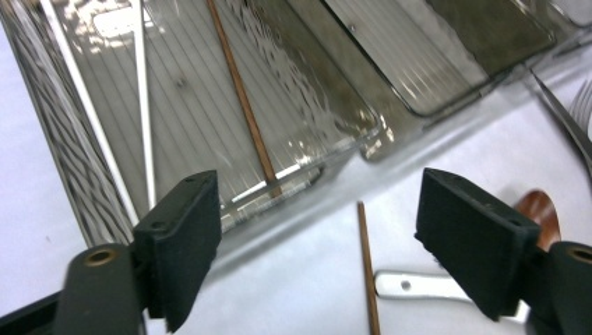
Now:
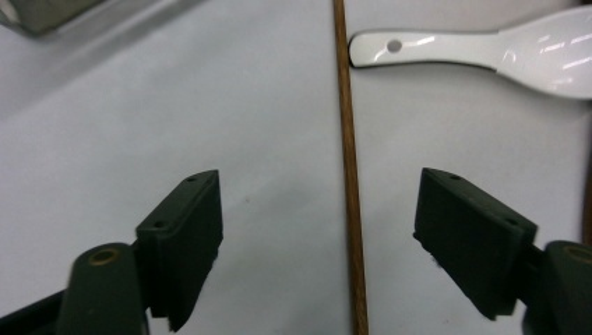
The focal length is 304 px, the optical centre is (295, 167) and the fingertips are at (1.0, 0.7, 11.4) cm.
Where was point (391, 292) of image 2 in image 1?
out of view
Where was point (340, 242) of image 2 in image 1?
out of view
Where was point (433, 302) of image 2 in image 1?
out of view
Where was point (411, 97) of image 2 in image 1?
[419, 319]
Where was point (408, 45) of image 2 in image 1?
[415, 285]
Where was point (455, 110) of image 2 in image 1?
[451, 329]
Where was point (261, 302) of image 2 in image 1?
out of view
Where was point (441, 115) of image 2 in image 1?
[442, 333]
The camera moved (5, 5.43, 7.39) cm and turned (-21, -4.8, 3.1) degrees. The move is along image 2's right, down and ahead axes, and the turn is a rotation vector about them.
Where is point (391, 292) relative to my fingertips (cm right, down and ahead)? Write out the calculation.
Match in image 1: out of view, so can't triangulate
Depth: about 14.6 cm
Right of the camera = (x - centre x) * depth / focal length = (391 - 295) * 14.6 / 304 = 4.6 cm
Down from the camera = (y - centre y) * depth / focal length = (292 - 167) * 14.6 / 304 = 6.0 cm
Offset = (right, down, depth) - fingertips = (4.6, 6.0, 14.6) - (1.0, 0.7, 11.4) = (3.6, 5.3, 3.2) cm
Would closing now pinch that exact spot? no
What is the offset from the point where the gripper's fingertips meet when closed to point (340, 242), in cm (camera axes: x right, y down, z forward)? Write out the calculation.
Match in image 1: out of view, so can't triangulate
Depth: about 14.5 cm
Right of the camera = (x - centre x) * depth / focal length = (340 - 295) * 14.5 / 304 = 2.1 cm
Down from the camera = (y - centre y) * depth / focal length = (242 - 167) * 14.5 / 304 = 3.6 cm
Offset = (right, down, depth) - fingertips = (2.1, 3.6, 14.5) - (1.0, 0.7, 11.4) = (1.1, 2.9, 3.1) cm
Would closing now pinch that exact spot? no
